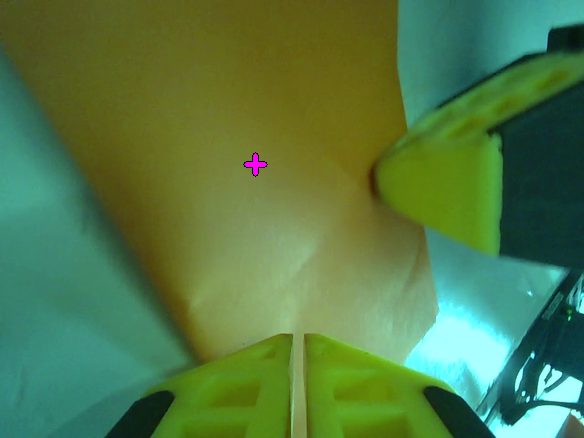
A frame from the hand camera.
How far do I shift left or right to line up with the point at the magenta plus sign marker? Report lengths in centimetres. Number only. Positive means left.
1.1
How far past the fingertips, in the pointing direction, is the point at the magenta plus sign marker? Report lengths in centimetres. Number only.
1.6
